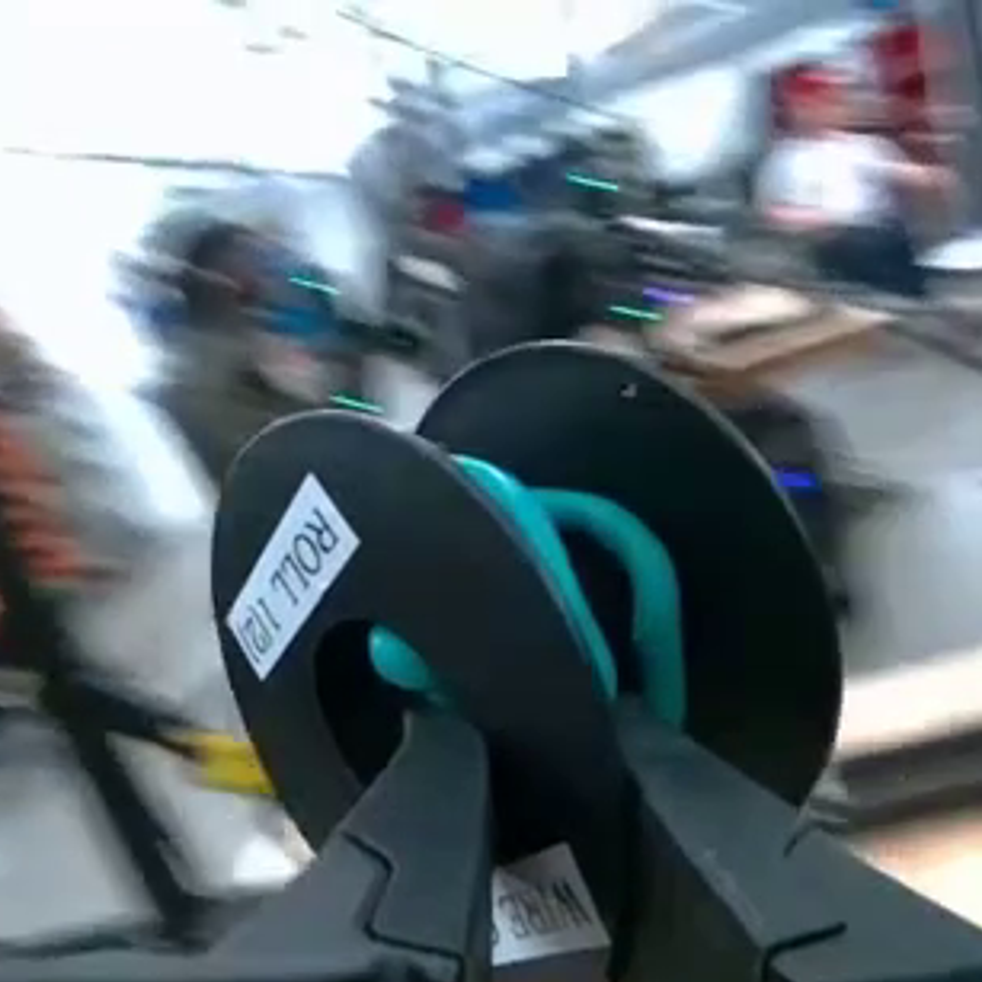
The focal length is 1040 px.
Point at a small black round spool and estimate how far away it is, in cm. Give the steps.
Pixel: (554, 411)
Edge pixels: (507, 353), (836, 720)
Size in pixels = √((836 − 507)² + (720 − 353)²) = 493 px
True size ≈ 5.3 cm
Depth = focal length × true size ÷ size in pixels = 1040 × 5.3 ÷ 493 = 11.2 cm
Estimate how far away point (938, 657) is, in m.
2.33
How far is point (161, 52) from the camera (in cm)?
415.3
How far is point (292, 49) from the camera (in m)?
4.34
